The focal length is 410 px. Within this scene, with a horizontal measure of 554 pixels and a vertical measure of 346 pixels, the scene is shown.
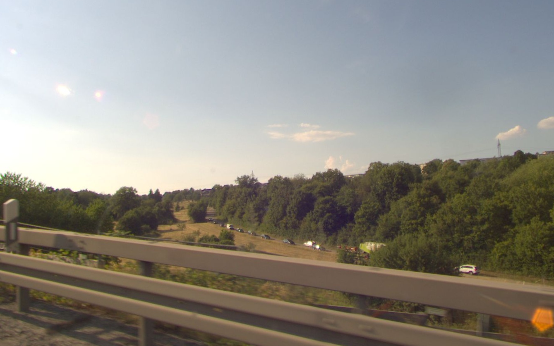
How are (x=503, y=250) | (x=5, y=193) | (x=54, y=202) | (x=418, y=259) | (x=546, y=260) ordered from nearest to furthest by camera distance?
1. (x=418, y=259)
2. (x=5, y=193)
3. (x=54, y=202)
4. (x=546, y=260)
5. (x=503, y=250)

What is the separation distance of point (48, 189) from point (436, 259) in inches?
2053

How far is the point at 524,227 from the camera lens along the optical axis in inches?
3269

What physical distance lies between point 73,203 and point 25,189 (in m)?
7.32

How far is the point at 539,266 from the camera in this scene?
3028 inches

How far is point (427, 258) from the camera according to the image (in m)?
42.2

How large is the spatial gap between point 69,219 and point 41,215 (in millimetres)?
4865

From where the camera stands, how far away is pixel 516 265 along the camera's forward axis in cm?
7975

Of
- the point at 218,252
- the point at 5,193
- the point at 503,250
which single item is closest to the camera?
the point at 5,193

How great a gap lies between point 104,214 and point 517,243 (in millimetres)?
73312

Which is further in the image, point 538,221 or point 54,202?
point 538,221

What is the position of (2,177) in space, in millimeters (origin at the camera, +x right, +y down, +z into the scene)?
(-38397, 539, 54494)

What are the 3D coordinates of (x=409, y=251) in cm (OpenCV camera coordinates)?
(1364, 786, 4300)

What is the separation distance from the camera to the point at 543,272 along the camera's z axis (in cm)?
7655

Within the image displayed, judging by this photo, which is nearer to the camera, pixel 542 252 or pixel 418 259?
pixel 418 259

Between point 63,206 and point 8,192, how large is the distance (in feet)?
29.2

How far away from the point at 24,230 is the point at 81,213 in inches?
2136

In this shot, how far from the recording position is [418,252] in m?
41.8

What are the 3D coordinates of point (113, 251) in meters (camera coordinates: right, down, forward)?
(-23.35, 10.75, 56.48)

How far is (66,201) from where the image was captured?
197 ft

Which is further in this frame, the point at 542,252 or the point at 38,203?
the point at 542,252

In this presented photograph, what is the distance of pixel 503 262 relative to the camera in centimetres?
8196

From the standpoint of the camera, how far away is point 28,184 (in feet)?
184
